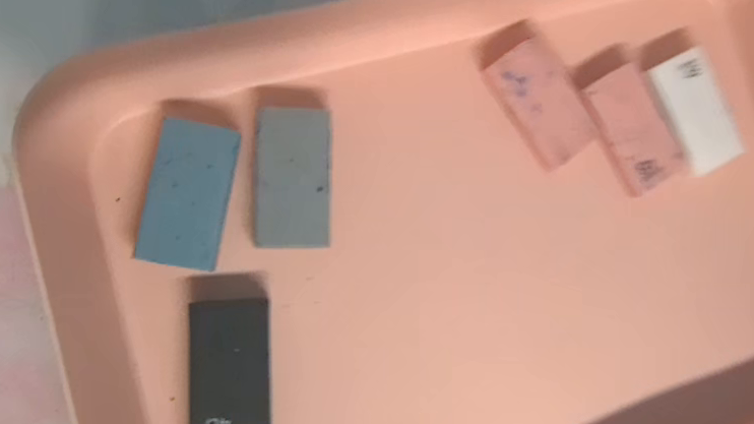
Teleop here, how wide is the blue eraser @ 196,156 so I can set the jaws?
Answer:
2.5 cm
What's the as-the-crow-flies distance from the salmon-pink storage box @ 576,368 to the black eraser @ 224,325?
Answer:
12.8 cm
Report the depth value at the blue eraser @ 196,156.
Answer:
22.5 cm
